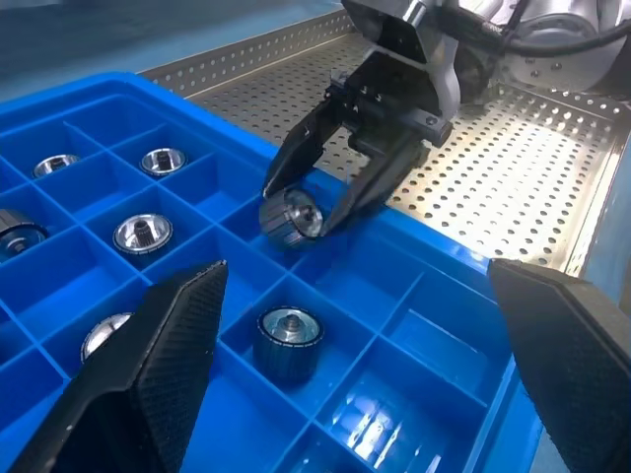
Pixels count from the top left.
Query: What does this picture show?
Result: It shows a robotic gripper holding a small cylindrical metal part over a blue compartment tray that has similar parts in it.
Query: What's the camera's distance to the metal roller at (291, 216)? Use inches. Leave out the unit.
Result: 8.5
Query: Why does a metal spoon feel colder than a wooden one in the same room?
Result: Metal conducts heat away from your hand faster than wood does, so it feels colder even at the same temperature.
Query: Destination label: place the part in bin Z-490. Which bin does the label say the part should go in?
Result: The label says the part should go in bin Z-490.
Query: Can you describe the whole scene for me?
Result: A blue tray divided into square compartments holds several round metal parts with ridged sides. A dark robotic gripper at the top holds one of these parts above the tray, and a perforated metal tray lies behind it. Two black fingers reach into the view from the lower left and the right.
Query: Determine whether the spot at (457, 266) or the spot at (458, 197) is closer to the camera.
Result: spot at (457, 266)
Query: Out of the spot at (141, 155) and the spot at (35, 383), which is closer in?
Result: spot at (35, 383)
